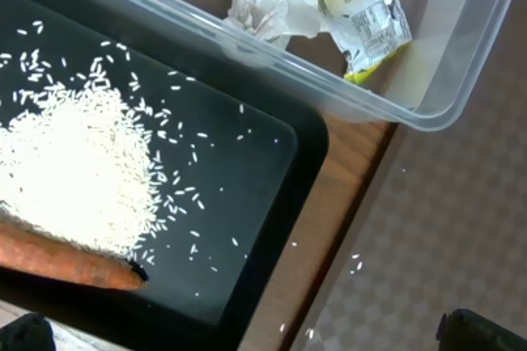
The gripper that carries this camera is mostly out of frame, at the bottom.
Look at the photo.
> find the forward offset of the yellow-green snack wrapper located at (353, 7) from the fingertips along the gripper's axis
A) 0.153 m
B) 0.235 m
B
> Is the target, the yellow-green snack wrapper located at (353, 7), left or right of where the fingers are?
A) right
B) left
A
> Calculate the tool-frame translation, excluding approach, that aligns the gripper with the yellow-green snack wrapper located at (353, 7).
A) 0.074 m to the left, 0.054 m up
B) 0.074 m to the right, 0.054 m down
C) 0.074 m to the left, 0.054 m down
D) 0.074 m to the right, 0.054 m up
D
